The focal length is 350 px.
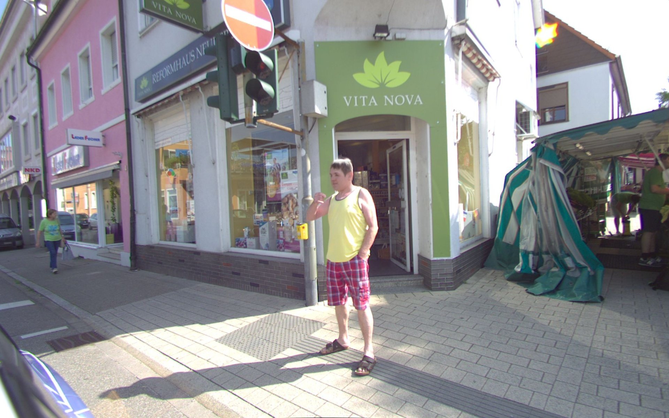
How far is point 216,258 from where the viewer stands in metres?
6.19

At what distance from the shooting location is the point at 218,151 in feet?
20.4

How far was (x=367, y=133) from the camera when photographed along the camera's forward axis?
515 cm

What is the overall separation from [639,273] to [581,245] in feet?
6.12

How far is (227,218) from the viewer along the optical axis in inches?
248

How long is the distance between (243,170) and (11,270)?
9.05m

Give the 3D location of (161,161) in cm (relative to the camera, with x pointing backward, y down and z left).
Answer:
(-828, -108, 399)

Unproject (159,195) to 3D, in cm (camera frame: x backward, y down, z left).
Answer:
(-822, -28, 402)

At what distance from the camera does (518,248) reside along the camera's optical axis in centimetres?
586

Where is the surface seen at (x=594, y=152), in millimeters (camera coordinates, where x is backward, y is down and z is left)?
(-14804, -2314, -11291)

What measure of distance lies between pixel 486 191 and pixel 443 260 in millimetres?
2684

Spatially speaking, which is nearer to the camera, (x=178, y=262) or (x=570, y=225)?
(x=570, y=225)

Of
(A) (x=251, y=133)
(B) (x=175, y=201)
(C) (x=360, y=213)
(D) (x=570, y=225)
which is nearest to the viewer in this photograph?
(C) (x=360, y=213)

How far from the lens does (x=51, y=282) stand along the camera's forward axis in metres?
7.84

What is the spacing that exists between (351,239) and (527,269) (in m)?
3.30

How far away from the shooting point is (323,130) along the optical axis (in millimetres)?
4598

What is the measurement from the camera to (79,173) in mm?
11558

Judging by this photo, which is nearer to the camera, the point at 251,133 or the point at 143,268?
the point at 251,133

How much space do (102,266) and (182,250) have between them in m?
4.03

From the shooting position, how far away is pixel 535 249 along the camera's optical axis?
5.35 meters

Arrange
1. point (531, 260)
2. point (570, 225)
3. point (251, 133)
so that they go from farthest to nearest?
1. point (251, 133)
2. point (531, 260)
3. point (570, 225)

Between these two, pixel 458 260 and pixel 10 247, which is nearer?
pixel 458 260

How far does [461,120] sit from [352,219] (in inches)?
116
